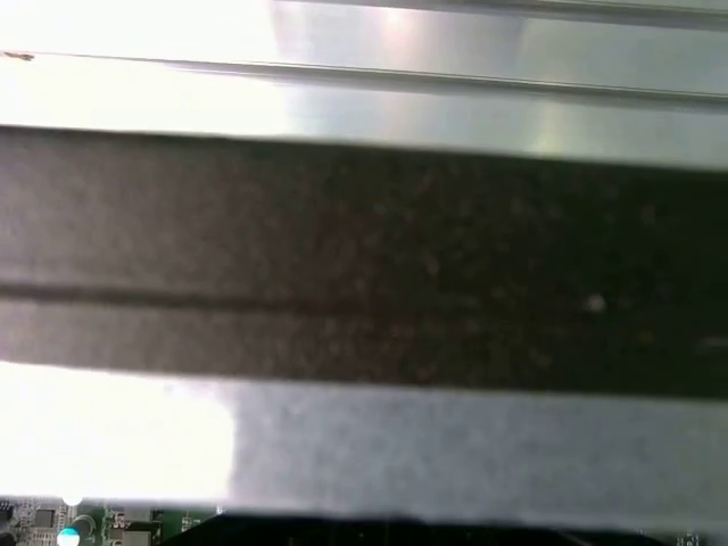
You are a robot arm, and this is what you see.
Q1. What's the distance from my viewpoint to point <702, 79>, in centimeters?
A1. 21 centimeters

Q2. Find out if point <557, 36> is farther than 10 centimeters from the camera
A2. Yep

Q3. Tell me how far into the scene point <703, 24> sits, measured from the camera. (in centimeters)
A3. 21 centimeters

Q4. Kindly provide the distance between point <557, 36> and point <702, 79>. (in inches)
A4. 3 inches

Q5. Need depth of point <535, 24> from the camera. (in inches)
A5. 8 inches

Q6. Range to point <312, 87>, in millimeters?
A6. 207 millimeters

